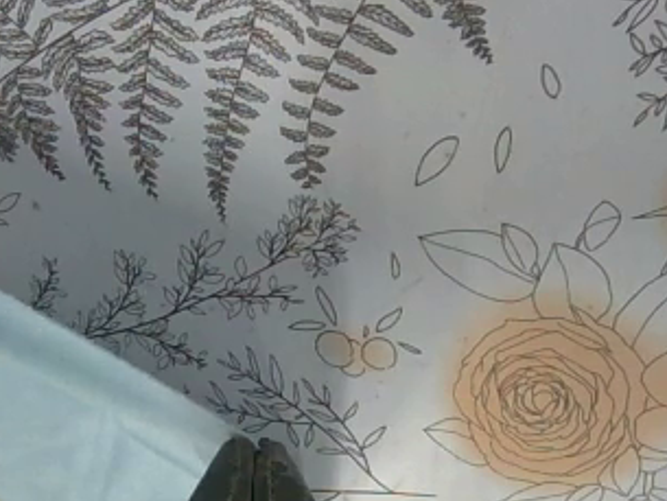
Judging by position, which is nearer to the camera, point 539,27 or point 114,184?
point 539,27

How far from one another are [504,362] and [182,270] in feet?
0.256

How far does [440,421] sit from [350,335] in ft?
0.094

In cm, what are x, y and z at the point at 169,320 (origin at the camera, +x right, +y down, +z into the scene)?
(-4.1, 1.8, 21.2)

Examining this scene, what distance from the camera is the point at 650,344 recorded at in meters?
0.179

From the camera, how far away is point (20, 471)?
23.1 cm

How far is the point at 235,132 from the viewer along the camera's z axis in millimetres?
192

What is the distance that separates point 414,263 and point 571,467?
5.8 cm

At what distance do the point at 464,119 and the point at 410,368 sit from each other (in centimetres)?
5.7

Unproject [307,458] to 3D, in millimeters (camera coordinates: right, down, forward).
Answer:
(-7, 52, 212)

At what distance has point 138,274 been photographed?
210 mm

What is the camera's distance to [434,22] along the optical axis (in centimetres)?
17.3

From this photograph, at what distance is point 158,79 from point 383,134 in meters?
0.052

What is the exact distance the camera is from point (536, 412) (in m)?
0.190

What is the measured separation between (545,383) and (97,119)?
11.8cm

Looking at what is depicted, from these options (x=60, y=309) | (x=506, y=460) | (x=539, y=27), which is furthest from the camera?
(x=60, y=309)

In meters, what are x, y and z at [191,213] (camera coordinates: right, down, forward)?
(-0.033, -0.008, 0.201)

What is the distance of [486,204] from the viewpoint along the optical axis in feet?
0.592

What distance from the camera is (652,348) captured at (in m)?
0.179

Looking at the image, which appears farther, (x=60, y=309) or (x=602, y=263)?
(x=60, y=309)

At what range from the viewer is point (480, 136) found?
0.177 m

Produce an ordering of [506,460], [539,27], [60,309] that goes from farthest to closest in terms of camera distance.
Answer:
[60,309] → [506,460] → [539,27]

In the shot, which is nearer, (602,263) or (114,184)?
(602,263)
